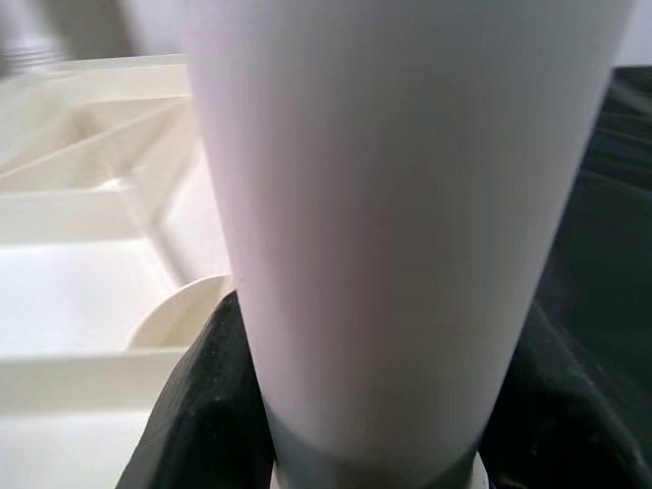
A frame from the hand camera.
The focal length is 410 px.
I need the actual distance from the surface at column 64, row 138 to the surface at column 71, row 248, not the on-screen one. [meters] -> About 0.145 meters.
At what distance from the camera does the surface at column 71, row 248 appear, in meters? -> It's roughly 0.213 meters from the lens.
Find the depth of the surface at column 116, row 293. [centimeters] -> 18.6 centimeters.
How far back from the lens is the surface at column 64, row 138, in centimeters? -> It's 31.2 centimeters away.
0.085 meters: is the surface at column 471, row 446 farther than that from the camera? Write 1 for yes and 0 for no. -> 0
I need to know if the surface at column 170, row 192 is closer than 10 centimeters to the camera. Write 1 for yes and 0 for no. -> 0
